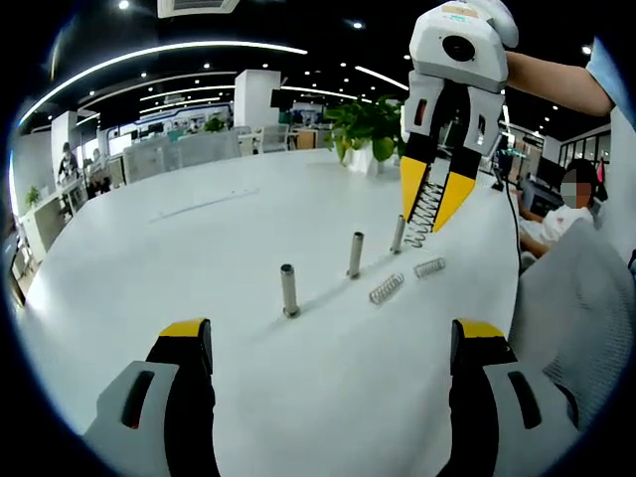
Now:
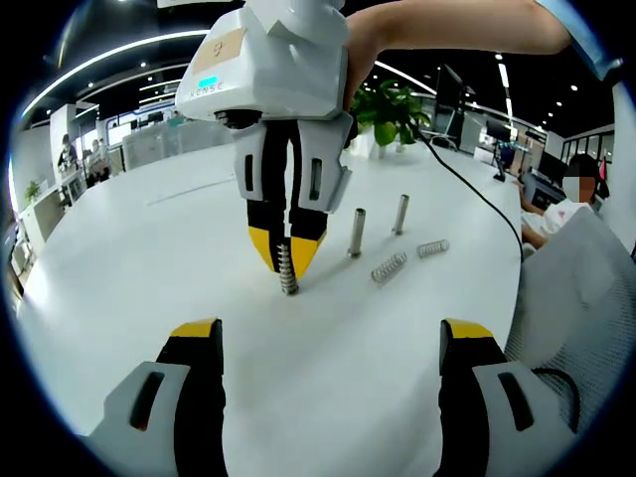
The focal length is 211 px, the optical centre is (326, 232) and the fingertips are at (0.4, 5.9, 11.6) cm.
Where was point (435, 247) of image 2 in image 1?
[433, 266]
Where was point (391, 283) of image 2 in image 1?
[389, 303]
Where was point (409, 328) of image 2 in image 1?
[407, 346]
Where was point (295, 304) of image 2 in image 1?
[296, 326]
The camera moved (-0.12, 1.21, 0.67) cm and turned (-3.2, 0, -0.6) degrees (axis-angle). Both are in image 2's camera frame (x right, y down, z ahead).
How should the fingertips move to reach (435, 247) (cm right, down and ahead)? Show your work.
In image 1: (433, 266)
Lens distortion: small
With the camera's turn undone = (433, 266) rotated by (3.2, 0, 0.6) degrees = (432, 255)
Shift in y = 255 - 247 = 8 px, too small to triangulate
Depth ≈ 25.0 cm
Right of the camera ≈ 14.3 cm
Down from the camera ≈ 2.0 cm
Offset = (right, down, depth) - fingertips = (14.3, 2.0, 25.0) - (0.4, 5.9, 11.6) = (13.9, -3.9, 13.4) cm
If I closed now, would that point be between the fingertips? no
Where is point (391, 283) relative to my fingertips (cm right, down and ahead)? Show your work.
In image 1: (389, 303)
Lens distortion: small
With the camera's turn undone = (389, 303) rotated by (3.2, 0, 0.6) degrees = (387, 291)
Shift in y = 291 - 283 = 8 px, too small to triangulate
Depth ≈ 20.9 cm
Right of the camera ≈ 6.8 cm
Down from the camera ≈ 5.4 cm
Offset = (right, down, depth) - fingertips = (6.8, 5.4, 20.9) - (0.4, 5.9, 11.6) = (6.4, -0.5, 9.3) cm
If I closed now, would that point be between the fingertips? no
